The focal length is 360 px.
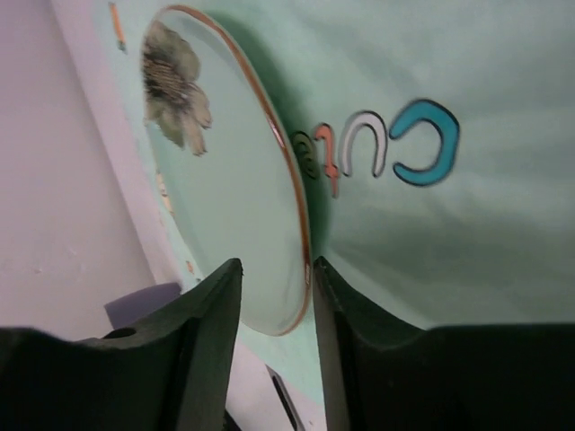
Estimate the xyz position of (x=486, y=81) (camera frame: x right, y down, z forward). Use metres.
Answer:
(0.048, -0.034, 0.086)

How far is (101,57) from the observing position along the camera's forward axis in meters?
0.445

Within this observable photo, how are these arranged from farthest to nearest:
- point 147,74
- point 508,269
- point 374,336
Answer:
point 147,74, point 508,269, point 374,336

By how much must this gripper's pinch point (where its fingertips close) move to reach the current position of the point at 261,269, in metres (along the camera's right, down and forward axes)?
(-0.012, 0.013, 0.070)

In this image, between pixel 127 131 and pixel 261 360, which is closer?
pixel 261 360

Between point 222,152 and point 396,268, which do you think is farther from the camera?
point 222,152

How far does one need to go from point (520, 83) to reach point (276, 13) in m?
0.097

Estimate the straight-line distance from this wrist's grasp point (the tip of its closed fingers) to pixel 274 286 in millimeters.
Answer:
64

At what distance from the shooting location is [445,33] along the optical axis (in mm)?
90

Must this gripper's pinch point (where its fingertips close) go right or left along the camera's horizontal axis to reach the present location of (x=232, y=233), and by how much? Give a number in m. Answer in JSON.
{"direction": "left", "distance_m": 0.034}

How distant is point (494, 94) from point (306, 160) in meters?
0.083

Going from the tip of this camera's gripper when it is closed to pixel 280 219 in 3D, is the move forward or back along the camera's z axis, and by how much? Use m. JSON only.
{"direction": "forward", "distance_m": 0.033}

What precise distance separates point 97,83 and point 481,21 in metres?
0.576

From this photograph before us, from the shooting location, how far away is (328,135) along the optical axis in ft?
0.459

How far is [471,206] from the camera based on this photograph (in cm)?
10.1

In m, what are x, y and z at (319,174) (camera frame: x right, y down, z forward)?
(0.013, -0.019, 0.153)

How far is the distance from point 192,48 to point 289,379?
24.8 cm

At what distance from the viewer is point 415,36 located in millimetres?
97

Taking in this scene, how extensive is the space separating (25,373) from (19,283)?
0.758 metres

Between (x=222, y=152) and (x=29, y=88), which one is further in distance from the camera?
(x=29, y=88)

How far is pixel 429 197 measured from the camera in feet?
0.366

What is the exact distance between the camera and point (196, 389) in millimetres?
77

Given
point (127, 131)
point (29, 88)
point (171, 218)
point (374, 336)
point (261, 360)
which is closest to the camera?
point (374, 336)

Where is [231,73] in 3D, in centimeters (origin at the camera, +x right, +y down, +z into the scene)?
(-2.8, -7.1, 17.3)

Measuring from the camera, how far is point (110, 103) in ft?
1.651

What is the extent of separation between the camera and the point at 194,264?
1.335 ft

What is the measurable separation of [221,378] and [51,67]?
2.287 ft
